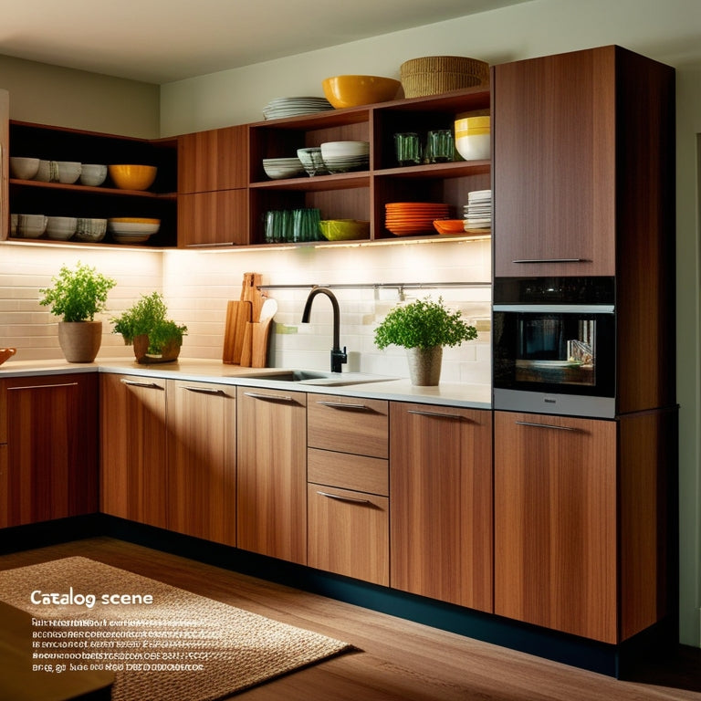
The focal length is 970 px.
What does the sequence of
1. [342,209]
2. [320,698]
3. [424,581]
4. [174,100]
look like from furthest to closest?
1. [174,100]
2. [342,209]
3. [424,581]
4. [320,698]

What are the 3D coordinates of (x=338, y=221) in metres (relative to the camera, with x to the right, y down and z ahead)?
(-0.06, -0.62, 4.64)

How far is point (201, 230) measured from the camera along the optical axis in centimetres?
530

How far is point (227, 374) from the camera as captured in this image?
15.3 ft

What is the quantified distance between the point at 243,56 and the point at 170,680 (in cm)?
337

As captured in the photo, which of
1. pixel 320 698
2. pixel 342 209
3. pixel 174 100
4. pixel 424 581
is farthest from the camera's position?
pixel 174 100

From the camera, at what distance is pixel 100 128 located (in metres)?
5.72

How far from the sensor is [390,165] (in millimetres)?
4508

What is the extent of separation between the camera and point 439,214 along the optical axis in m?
4.32

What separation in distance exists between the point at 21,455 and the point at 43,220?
128cm

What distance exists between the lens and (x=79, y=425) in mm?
5074

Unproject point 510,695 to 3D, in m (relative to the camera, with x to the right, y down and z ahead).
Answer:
(0.53, 1.13, 3.17)

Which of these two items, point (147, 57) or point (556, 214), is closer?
point (556, 214)

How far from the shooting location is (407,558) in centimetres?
384

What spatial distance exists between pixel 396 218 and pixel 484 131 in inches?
23.6

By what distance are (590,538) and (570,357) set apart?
63cm

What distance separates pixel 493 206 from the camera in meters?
3.61

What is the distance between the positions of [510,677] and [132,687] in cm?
128

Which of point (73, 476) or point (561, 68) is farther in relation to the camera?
point (73, 476)

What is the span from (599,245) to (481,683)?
1.54 metres

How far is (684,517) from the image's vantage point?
3693 millimetres

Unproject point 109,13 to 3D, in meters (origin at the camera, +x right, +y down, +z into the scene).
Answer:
(-1.12, -1.58, 4.52)
